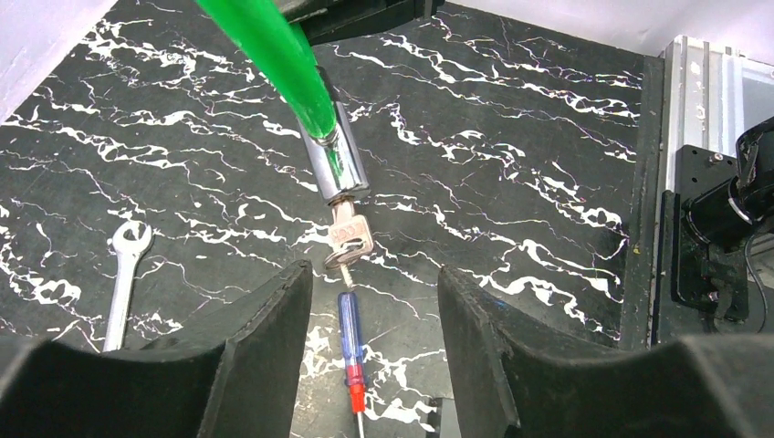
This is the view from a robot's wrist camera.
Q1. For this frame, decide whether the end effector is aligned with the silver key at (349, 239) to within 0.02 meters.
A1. yes

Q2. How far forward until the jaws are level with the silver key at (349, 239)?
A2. 1.4 centimeters

